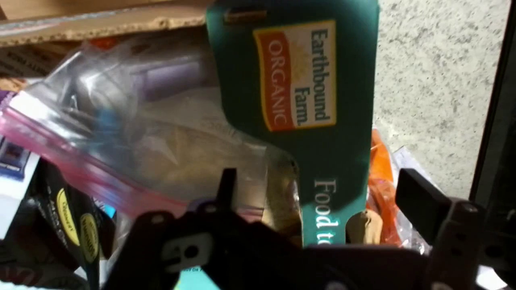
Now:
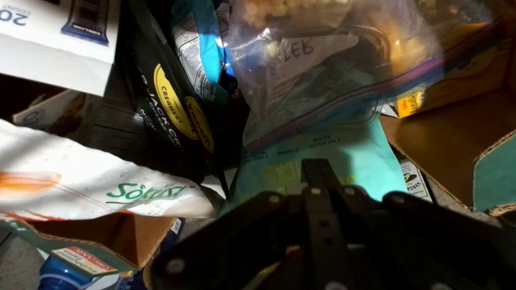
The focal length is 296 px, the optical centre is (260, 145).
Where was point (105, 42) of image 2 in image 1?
[22, 178]
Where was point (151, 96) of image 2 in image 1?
[51, 202]
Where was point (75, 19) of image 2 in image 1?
[0, 156]
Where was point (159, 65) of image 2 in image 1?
[63, 188]
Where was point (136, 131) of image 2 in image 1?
[26, 211]
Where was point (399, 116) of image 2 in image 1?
hidden
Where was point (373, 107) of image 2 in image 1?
hidden
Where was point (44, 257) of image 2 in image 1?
out of view
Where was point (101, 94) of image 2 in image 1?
[2, 236]
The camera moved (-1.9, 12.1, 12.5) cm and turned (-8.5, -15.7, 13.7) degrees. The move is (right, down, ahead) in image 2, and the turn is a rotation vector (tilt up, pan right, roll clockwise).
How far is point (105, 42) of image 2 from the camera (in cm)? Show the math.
Match in image 1: (22, 178)
Lens distortion: small
Without the rotation = (22, 178) rotated by (8.5, 15.7, -13.7) degrees = (142, 170)
Shift in y = 170 - 42 = 128 px
Pixels from centre = 170 - 145 = 25 px
Depth = (focal length × move down - pixels from centre × move ahead) / shift = (296 × 12.1 - 25 × 12.5) / 128 = (3581.6 - 312.5) / 128 = 3269.1 / 128 = 25.5 cm
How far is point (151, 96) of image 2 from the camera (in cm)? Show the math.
Match in image 1: (51, 202)
Lens distortion: small
Without the rotation = (51, 202) rotated by (8.5, 15.7, -13.7) degrees = (169, 185)
Shift in y = 185 - 96 = 89 px
Pixels from centre = 185 - 145 = 40 px
Depth = (focal length × move down - pixels from centre × move ahead) / shift = (296 × 12.1 - 40 × 12.5) / 89 = (3581.6 - 500) / 89 = 3081.6 / 89 = 34.6 cm
